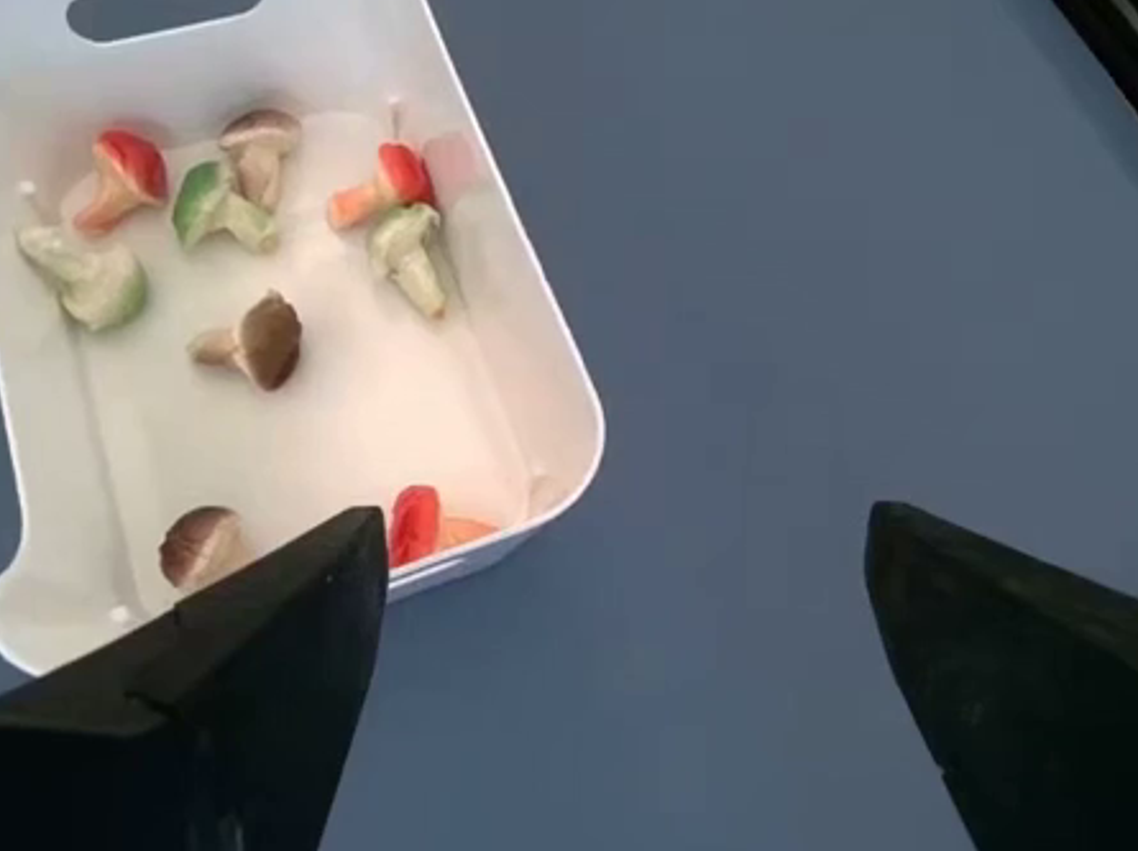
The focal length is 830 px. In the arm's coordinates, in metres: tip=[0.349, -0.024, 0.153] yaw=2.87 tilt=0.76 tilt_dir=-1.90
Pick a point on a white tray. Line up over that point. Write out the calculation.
White tray: pixel (448, 405)
Spot straight below the gripper: (547, 672)
Gap right in the picture ≈ -0.033 m
Gap up in the picture ≈ 0.083 m
Picture right, in the arm's axes = (cos(yaw), sin(yaw)) = (cos(2.87), sin(2.87)) = (-0.963, 0.268)
Picture up, in the arm's axes = (-sin(yaw), cos(yaw)) = (-0.268, -0.963)
Move = gap right * picture right + gap up * picture up = -0.033 * (-0.963, 0.268) + 0.083 * (-0.268, -0.963) = (0.010, -0.089) m
Goal = tip + move = (0.349, -0.024) + (0.010, -0.089) = (0.359, -0.113) m
Distance to move = sqrt(0.010^2 + (-0.089)^2) = 0.090 m
Lined up before moving (within 0.02 m)? 0.090 >= 0.02, so no
